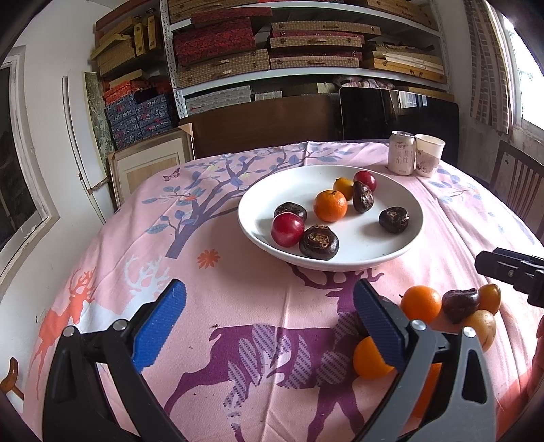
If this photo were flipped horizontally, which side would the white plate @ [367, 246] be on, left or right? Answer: left
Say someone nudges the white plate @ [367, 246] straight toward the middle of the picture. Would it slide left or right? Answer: left
